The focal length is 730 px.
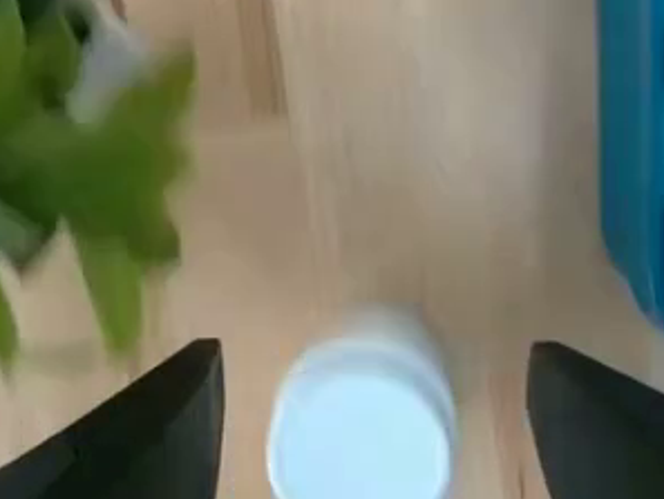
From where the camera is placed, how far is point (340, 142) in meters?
0.206

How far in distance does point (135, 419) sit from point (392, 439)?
72mm

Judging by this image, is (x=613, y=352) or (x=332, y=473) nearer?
(x=332, y=473)

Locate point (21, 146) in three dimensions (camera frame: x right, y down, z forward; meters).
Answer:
(-0.045, -0.015, 0.104)

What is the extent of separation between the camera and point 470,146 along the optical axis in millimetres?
202

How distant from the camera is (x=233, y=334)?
212mm

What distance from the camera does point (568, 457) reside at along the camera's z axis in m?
0.093

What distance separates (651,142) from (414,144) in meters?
0.074

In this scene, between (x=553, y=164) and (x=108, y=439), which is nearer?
(x=108, y=439)

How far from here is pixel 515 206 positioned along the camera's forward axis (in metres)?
0.201

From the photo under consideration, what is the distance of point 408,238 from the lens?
0.672ft

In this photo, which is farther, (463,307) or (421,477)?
(463,307)

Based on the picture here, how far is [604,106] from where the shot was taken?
19.0 cm

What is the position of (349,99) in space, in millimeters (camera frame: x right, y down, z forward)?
(5, -42, 205)

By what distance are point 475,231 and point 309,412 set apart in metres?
0.084

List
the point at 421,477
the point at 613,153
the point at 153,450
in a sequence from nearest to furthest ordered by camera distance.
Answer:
the point at 153,450, the point at 421,477, the point at 613,153

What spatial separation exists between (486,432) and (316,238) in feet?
0.239

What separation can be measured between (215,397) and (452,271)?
119 mm

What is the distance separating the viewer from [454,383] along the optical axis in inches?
8.09

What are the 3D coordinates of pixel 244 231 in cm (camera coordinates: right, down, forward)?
(-2.5, -0.5, 21.0)

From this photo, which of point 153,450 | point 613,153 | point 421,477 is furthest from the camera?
point 613,153

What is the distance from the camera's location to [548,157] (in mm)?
200
